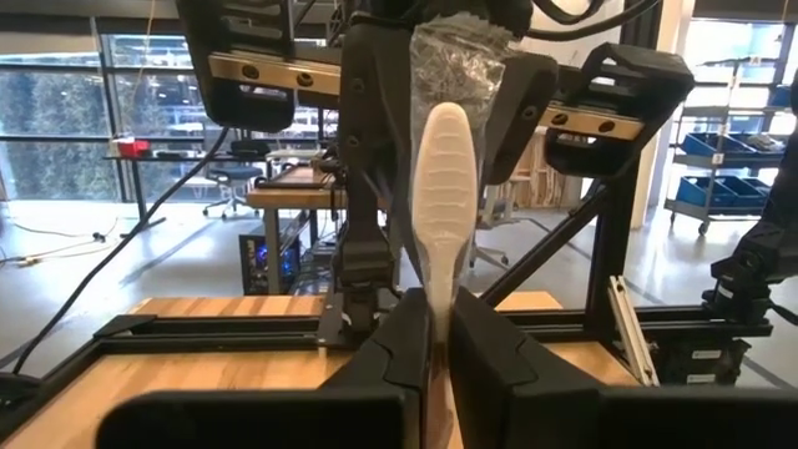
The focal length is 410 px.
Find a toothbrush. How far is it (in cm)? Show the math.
Position in the image: (444, 176)
Opposite edges: (412, 222), (475, 222)
Span in pixels = 475 - 412 = 63 px
Physical span ≈ 1.6 cm
Distance from the camera = focal length × physical span / span in pixels = 410 × 1.6 / 63 = 10.4 cm
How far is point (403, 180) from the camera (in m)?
0.12
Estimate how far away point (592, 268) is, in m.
0.60
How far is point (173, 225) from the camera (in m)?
4.29
